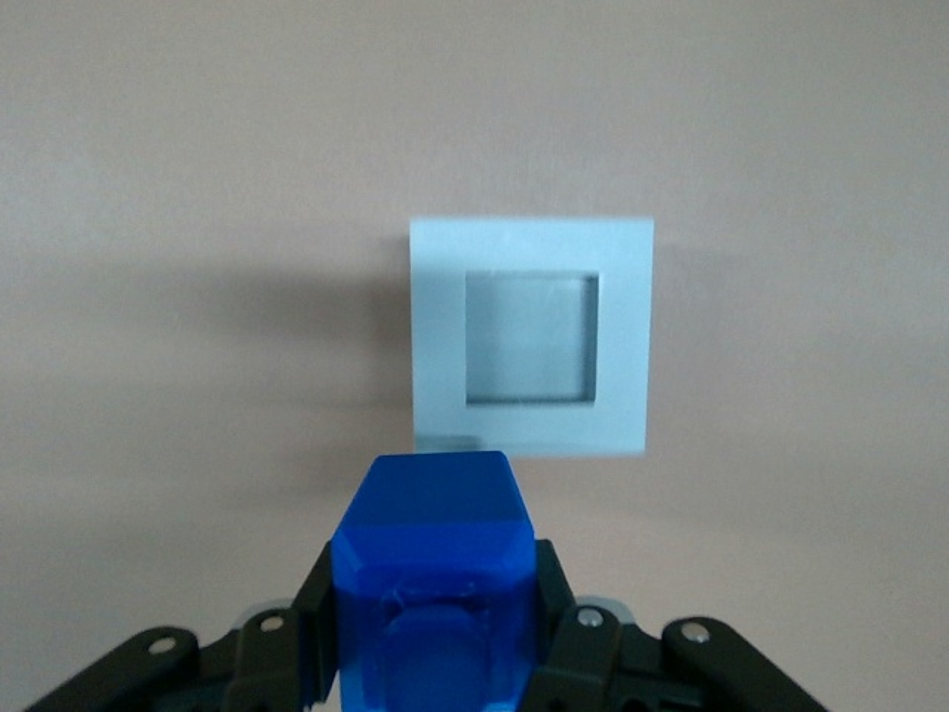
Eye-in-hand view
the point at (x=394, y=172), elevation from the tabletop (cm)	0.0
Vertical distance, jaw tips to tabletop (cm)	14.3
